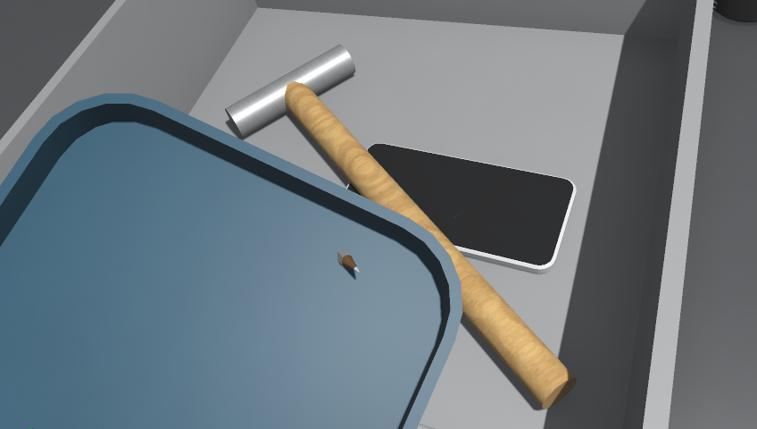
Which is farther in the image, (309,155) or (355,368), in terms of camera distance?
(309,155)

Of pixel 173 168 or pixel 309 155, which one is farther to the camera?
pixel 309 155

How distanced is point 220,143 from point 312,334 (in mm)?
109

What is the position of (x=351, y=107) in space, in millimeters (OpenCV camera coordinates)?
(-22, -88, 554)

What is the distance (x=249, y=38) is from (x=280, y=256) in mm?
345

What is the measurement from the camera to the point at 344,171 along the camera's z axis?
492mm

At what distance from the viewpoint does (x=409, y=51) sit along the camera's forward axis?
582 millimetres

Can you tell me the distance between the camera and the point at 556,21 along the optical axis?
0.558 metres

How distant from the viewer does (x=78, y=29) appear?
2.288ft

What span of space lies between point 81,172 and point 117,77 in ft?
0.534

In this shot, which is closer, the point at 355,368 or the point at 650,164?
the point at 355,368

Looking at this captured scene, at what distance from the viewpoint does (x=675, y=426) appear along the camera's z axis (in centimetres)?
36.8

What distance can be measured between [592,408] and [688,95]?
178 mm

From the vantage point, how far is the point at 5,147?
1.376 ft

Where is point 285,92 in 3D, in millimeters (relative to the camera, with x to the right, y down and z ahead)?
(-75, -99, 545)

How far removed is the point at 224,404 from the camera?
1.080 ft

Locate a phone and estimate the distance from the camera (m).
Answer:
(485, 205), 0.463 m

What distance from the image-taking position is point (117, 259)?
0.347m
